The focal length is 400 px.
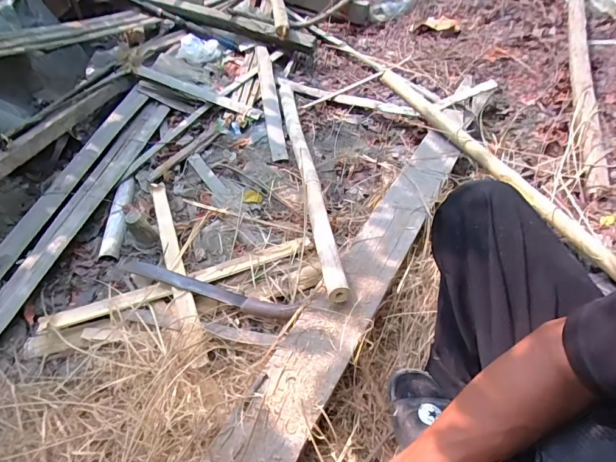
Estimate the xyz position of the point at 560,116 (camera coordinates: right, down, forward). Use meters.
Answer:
(0.670, -0.304, 1.064)

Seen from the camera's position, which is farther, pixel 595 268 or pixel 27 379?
pixel 595 268

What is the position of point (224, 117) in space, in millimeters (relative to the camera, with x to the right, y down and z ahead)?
(-256, -350, 1236)

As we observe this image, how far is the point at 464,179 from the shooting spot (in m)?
0.898

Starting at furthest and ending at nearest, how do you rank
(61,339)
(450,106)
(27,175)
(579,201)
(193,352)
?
(27,175)
(450,106)
(579,201)
(61,339)
(193,352)

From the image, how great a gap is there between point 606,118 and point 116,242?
129.5 centimetres

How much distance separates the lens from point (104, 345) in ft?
2.541

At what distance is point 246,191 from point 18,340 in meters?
0.588

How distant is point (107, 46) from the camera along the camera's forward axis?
1867mm

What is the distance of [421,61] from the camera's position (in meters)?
1.366

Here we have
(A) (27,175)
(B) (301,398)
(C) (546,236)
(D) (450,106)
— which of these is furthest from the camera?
(A) (27,175)

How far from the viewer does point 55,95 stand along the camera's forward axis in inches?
61.51

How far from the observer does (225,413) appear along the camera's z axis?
0.669 meters

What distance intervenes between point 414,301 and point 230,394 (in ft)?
1.224

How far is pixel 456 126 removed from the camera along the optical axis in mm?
1039

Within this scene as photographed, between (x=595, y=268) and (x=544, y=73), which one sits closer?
(x=595, y=268)

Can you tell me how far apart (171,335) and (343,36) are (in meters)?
1.378

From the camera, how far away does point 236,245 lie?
36.66 inches

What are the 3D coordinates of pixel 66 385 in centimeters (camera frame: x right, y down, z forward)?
(-43.9, 28.2, 73.0)

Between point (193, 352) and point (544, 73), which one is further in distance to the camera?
point (544, 73)

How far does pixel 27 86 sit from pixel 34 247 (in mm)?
779

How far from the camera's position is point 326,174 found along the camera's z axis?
1079mm

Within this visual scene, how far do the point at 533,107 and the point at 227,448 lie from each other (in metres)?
1.141
